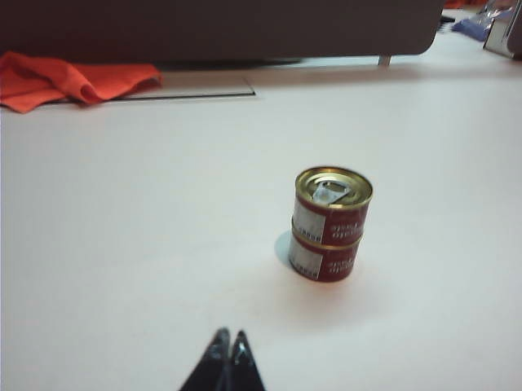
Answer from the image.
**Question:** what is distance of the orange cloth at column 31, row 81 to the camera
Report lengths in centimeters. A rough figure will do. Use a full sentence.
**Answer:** From the lens, the orange cloth at column 31, row 81 is about 57 cm away.

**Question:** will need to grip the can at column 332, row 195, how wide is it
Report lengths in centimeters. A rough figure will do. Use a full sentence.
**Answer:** For the can at column 332, row 195, the width is 5 cm.

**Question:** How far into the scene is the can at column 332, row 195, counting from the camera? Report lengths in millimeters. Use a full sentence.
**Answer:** From where the picture was taken, the can at column 332, row 195 is about 248 mm away.

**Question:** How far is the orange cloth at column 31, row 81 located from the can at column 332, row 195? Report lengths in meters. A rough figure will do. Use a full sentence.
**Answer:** A string stretched from the orange cloth at column 31, row 81 to the can at column 332, row 195 would measure 0.54 m.

